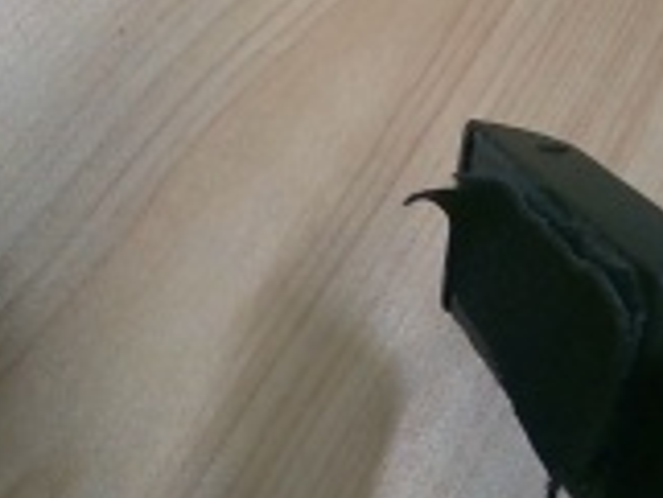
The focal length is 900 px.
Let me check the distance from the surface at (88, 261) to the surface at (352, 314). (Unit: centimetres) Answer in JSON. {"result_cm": 3.5}
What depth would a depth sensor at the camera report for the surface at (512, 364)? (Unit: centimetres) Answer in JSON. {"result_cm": 9.4}
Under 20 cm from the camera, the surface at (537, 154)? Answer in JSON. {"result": true}
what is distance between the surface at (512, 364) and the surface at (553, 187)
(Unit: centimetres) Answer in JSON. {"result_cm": 1.8}
